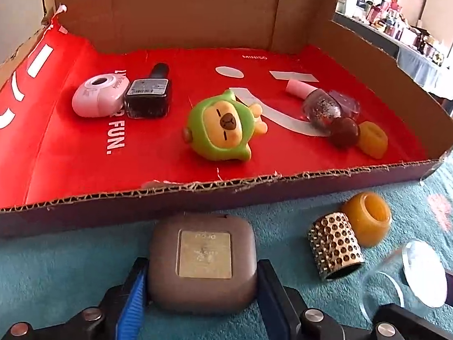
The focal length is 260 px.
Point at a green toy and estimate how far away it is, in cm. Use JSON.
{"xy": [222, 128], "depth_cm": 14.2}
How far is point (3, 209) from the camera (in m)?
0.088
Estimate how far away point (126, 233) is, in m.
0.131
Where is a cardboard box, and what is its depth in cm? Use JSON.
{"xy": [163, 202], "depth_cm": 10.8}
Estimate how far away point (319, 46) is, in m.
0.293
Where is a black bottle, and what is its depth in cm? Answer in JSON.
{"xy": [148, 97], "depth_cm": 17.6}
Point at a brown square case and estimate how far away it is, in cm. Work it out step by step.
Pixel: (204, 264)
Endpoints: (149, 263), (256, 264)
Span in the image = sqrt((256 - 149)^2 + (264 - 263)^2) = 107 px
Physical span ≈ 4.7 cm
Distance = focal length * physical span / span in the image = 260 * 4.7 / 107 = 11.4 cm
